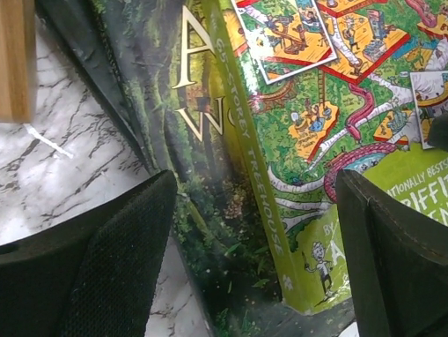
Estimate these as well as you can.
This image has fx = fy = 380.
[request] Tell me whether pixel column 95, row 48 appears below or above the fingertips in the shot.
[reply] In the shot, pixel column 95, row 48 is above the fingertips.
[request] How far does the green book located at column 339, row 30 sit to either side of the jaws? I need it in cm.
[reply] I'd say 3.8 cm to the right.
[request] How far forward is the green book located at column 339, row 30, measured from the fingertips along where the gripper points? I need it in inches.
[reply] About 2.5 in along the axis.
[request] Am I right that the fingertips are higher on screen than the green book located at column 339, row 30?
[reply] No.
